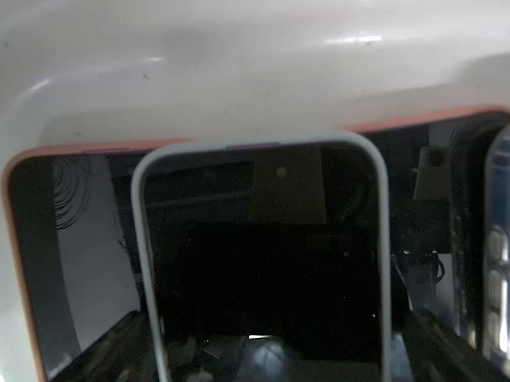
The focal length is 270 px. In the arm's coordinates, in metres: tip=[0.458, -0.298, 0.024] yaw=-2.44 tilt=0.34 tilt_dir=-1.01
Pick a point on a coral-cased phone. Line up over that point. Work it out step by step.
Coral-cased phone: pixel (31, 257)
Going straight down, the gripper lands at: (276, 321)
Gap right in the image: about -0.081 m
Gap up in the image: about 0.023 m
Image right, in the arm's axes = (cos(yaw), sin(yaw)) = (cos(-2.44), sin(-2.44)) = (-0.764, -0.645)
Image up, in the arm's axes = (-sin(yaw), cos(yaw)) = (0.645, -0.764)
Move = gap right * image right + gap up * image up = -0.081 * (-0.764, -0.645) + 0.023 * (0.645, -0.764) = (0.077, 0.035) m
Target = tip + move = (0.458, -0.298) + (0.077, 0.035) = (0.535, -0.263) m
Distance to move = sqrt(0.077^2 + 0.035^2) = 0.085 m
Already lined up (within 0.02 m)? 0.085 >= 0.02, so no
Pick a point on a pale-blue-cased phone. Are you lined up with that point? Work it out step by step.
Pale-blue-cased phone: pixel (265, 257)
Going straight down, the gripper lands at: (276, 321)
Gap right in the image: about -0.004 m
Gap up in the image: about 0.027 m
Image right, in the arm's axes = (cos(yaw), sin(yaw)) = (cos(-2.44), sin(-2.44)) = (-0.764, -0.645)
Image up, in the arm's axes = (-sin(yaw), cos(yaw)) = (0.645, -0.764)
Move = gap right * image right + gap up * image up = -0.004 * (-0.764, -0.645) + 0.027 * (0.645, -0.764) = (0.020, -0.018) m
Target = tip + move = (0.458, -0.298) + (0.020, -0.018) = (0.478, -0.316) m
Distance to move = sqrt(0.020^2 + (-0.018)^2) = 0.027 m
Lined up (within 0.02 m)? 0.027 >= 0.02, so no
